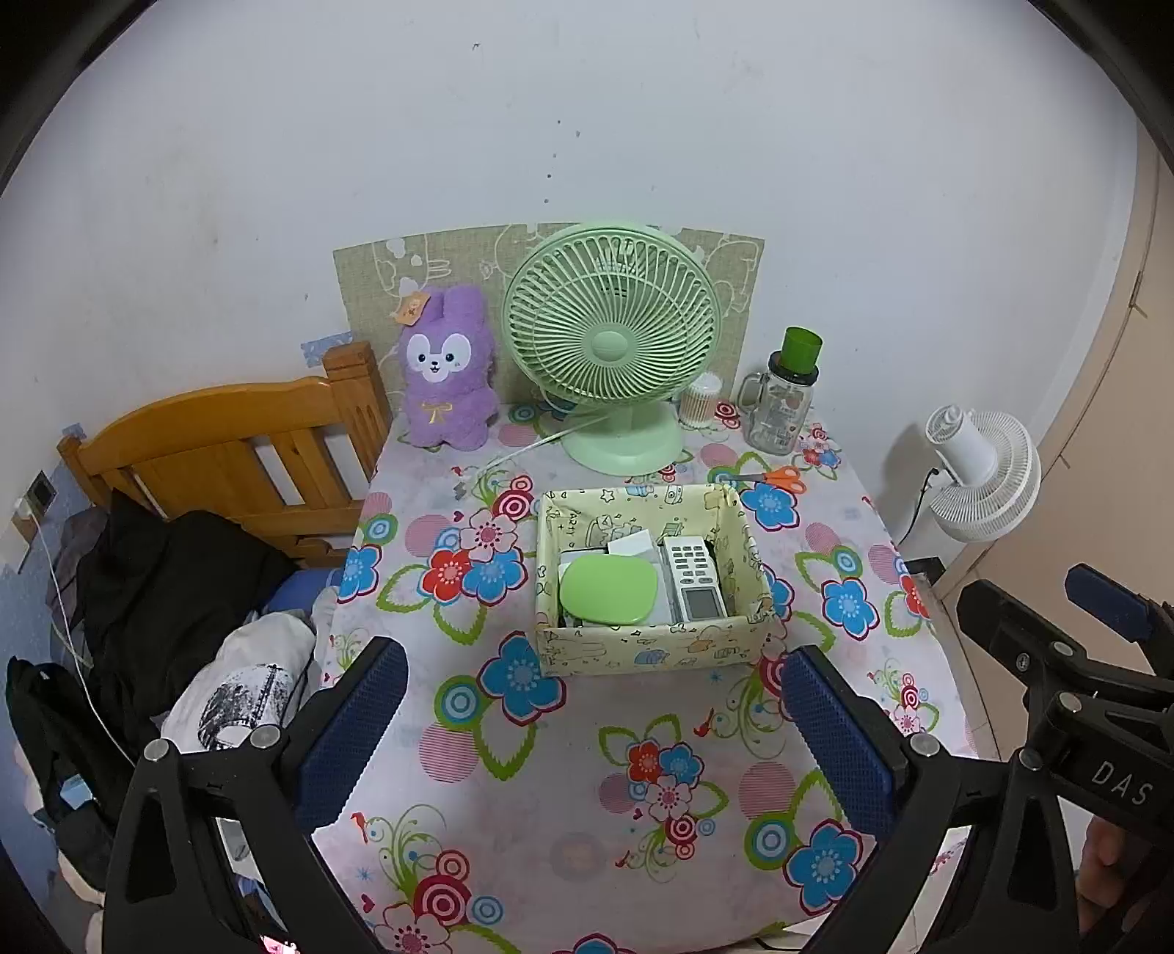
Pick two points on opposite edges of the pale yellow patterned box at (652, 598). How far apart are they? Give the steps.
Physical size ≈ 17.6 cm
Opposite edges: (646, 486), (656, 669)
Apparent size = √((656 − 646)² + (669 − 486)²) = 183 px
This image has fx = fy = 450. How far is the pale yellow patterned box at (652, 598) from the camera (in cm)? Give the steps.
Distance from the camera = focal length × physical size / apparent size = 450 × 17.6 / 183 = 43.3 cm
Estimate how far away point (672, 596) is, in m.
0.422
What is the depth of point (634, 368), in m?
0.431
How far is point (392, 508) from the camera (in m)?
0.548
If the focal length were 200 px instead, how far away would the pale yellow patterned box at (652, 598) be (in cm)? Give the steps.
Distance from the camera = focal length × physical size / apparent size = 200 × 17.6 / 183 = 19.2 cm
